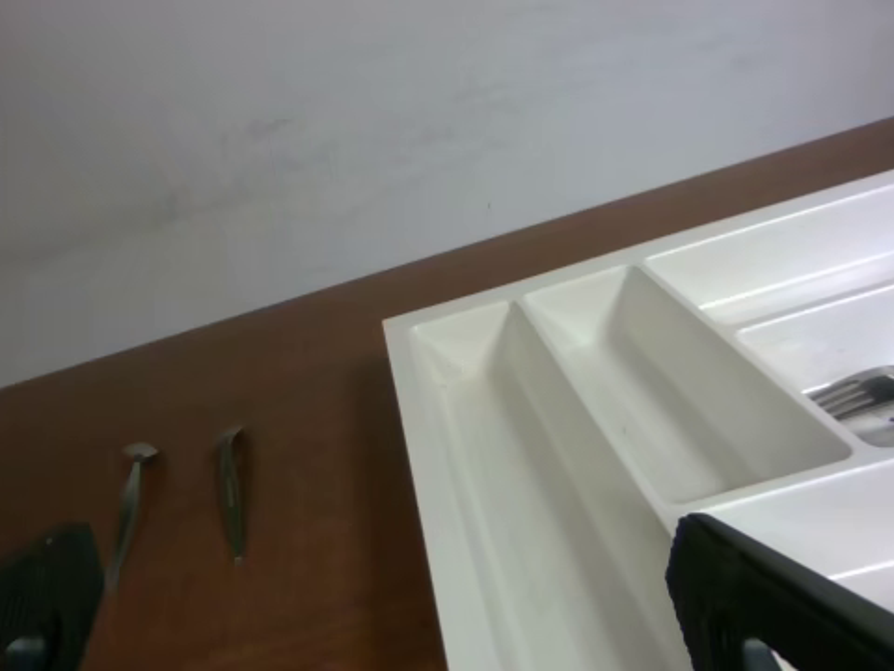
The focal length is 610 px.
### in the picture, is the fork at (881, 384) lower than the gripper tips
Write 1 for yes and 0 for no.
0.

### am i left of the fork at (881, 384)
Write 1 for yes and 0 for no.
1

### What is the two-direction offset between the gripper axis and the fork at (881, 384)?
Go 257 mm to the right and 88 mm down.

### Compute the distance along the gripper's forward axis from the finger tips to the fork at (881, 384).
Roughly 200 mm ahead of the tips.

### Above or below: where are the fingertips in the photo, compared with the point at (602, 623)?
The fingertips appear above the point at (602, 623) in the photo.

